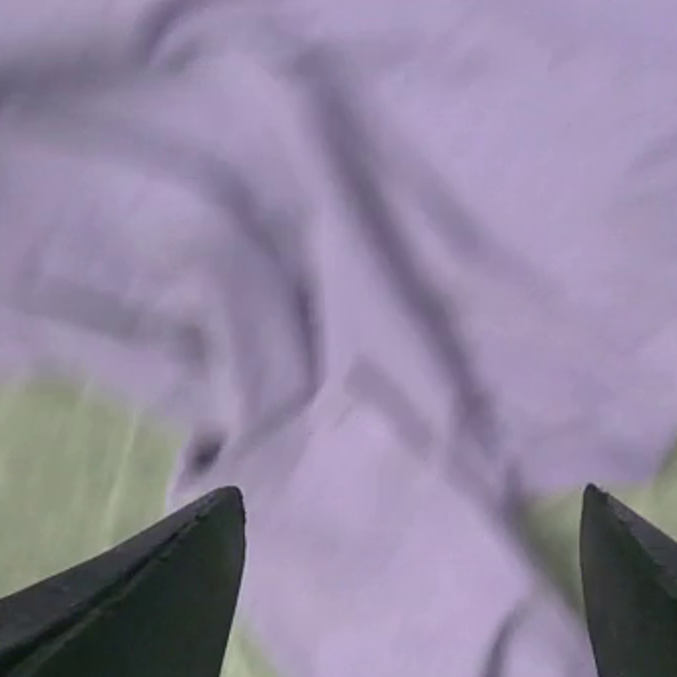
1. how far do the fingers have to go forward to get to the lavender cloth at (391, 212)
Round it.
The remaining forward travel before the fingers are even with the lavender cloth is 19 cm.
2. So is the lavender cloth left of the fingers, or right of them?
For alignment with the lavender cloth, the direction of travel is left.
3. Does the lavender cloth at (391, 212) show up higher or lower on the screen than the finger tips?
The lavender cloth at (391, 212) is higher in the image.
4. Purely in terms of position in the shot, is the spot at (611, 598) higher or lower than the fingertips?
In the shot, the spot at (611, 598) appears lower than the fingertips.
